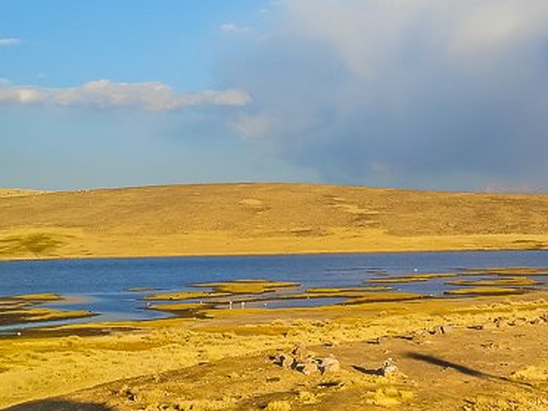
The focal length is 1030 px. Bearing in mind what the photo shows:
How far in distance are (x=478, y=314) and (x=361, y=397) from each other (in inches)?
1222

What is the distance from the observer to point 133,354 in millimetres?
48202

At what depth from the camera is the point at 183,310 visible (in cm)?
7690

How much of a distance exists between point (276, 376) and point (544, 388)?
937 centimetres

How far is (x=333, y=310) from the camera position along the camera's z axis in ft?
236

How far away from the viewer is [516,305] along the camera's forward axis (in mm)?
68453

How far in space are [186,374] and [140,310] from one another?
1574 inches

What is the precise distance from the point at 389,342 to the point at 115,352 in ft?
42.3

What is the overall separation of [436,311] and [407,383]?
3348 cm

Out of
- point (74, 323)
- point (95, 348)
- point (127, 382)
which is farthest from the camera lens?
point (74, 323)

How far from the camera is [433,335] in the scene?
47794 mm

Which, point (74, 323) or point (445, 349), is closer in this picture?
point (445, 349)

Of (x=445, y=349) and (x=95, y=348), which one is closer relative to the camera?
(x=445, y=349)

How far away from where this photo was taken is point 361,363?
39.3 m

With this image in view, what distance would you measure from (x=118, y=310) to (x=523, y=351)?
4430 cm

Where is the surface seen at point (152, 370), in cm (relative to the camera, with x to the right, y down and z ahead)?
(-460, 642, 4218)

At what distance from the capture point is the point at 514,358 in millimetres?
39201

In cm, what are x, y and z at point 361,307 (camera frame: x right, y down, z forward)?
(647, 728, 7449)

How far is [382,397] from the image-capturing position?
31.7m

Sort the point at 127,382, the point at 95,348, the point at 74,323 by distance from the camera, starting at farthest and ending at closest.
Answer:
the point at 74,323 > the point at 95,348 > the point at 127,382

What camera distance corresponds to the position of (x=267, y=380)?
36.2 metres

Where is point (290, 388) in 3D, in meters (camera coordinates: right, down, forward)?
(0.67, 5.91, 34.30)
